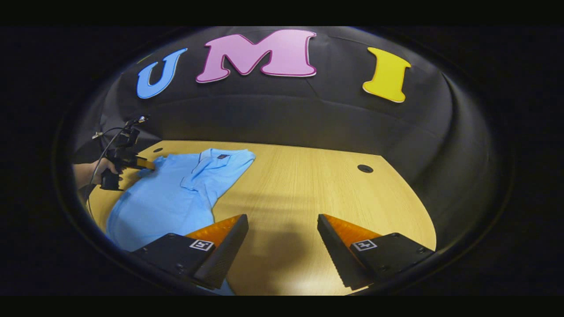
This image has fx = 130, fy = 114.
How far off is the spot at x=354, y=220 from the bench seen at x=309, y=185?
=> About 15cm.
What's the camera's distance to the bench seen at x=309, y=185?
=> About 33cm from the camera.
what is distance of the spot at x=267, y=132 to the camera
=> 50cm or so.
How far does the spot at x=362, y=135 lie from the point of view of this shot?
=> 44cm.
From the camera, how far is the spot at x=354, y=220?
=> Its depth is about 22cm.
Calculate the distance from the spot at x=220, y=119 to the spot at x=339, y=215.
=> About 54cm.
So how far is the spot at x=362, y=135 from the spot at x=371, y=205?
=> Roughly 33cm.
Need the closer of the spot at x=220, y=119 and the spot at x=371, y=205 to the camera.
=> The spot at x=371, y=205 is closest.
